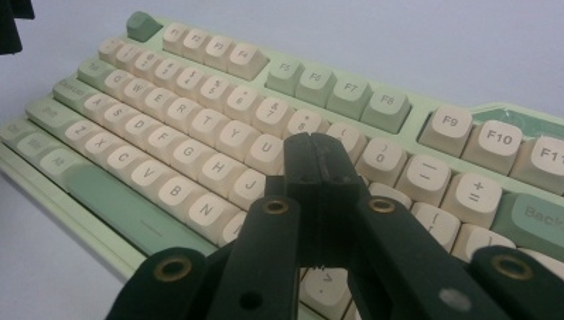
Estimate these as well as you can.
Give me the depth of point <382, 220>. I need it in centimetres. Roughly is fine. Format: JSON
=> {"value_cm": 7}
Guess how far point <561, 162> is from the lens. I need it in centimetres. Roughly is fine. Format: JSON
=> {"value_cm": 11}
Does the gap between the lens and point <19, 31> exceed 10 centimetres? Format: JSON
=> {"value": true}
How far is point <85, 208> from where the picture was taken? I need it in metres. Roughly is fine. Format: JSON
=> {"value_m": 0.15}
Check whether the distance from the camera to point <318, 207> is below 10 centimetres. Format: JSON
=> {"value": true}
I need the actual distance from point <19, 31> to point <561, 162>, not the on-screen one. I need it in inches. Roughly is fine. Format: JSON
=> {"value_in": 17}
